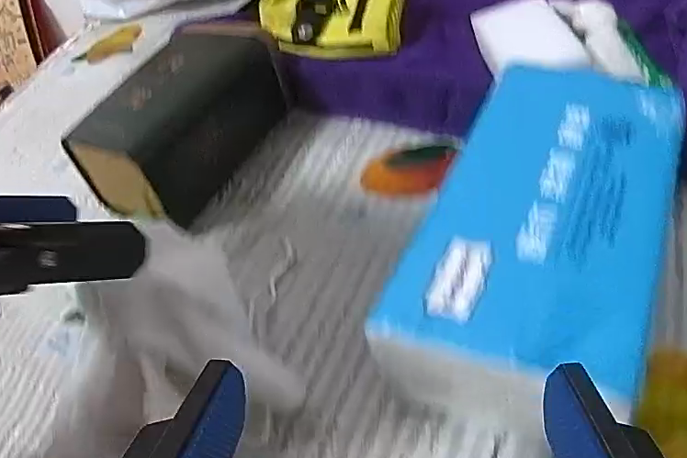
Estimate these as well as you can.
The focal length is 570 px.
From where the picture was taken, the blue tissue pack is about 7.0 inches away.
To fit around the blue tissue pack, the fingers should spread 3.3 inches.
